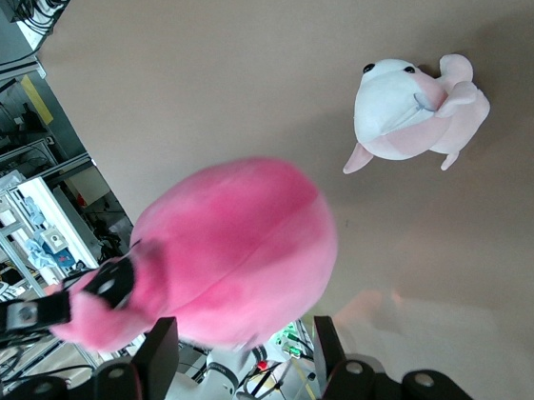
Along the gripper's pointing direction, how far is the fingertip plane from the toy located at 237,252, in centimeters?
17.4
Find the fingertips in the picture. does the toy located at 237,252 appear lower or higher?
higher
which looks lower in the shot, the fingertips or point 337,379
point 337,379
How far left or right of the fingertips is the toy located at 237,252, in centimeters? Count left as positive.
+1.6
